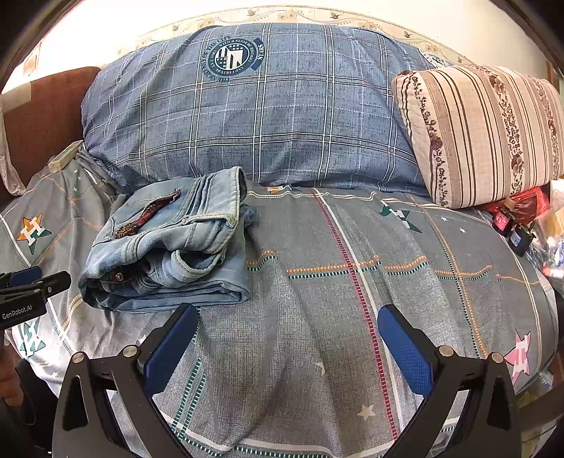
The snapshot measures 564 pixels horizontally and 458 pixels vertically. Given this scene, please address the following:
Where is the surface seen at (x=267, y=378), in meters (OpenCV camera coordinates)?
(-0.015, 0.113, 0.151)

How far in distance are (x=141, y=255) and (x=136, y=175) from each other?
425 millimetres

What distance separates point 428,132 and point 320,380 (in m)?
0.43

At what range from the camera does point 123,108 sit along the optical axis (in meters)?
0.38

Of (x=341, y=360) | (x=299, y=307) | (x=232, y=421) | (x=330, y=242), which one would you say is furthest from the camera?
(x=330, y=242)

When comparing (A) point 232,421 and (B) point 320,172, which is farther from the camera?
(B) point 320,172

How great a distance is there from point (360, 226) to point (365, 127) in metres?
0.26

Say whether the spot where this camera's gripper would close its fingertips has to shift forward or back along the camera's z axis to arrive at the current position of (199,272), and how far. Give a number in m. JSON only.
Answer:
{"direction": "forward", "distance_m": 0.048}

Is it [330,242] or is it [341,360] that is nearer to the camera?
[341,360]

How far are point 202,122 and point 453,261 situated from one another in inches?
22.23

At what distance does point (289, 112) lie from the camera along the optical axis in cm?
42.1

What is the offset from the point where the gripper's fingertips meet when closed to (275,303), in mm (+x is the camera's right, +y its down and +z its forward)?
(-11, 27, 81)

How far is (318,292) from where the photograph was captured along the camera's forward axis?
8.80 inches

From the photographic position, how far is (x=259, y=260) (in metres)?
0.26

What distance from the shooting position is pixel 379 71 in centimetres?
37.0

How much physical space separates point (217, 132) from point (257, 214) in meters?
0.25

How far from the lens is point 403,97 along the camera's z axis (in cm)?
32.5

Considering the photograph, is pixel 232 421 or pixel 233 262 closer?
pixel 232 421

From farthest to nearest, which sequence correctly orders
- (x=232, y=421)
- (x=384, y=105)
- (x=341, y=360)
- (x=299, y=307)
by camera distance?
1. (x=384, y=105)
2. (x=299, y=307)
3. (x=341, y=360)
4. (x=232, y=421)

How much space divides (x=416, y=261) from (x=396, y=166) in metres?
0.29

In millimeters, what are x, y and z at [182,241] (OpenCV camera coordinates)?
(-91, 1, 175)

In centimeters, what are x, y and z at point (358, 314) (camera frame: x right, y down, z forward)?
(7.4, 7.5, 20.2)

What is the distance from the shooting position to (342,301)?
0.21 meters

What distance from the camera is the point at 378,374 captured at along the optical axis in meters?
0.15

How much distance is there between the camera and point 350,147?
437 millimetres

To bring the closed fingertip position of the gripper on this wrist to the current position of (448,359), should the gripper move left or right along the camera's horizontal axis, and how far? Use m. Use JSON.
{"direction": "right", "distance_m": 0.060}

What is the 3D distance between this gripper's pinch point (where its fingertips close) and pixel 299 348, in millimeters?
72
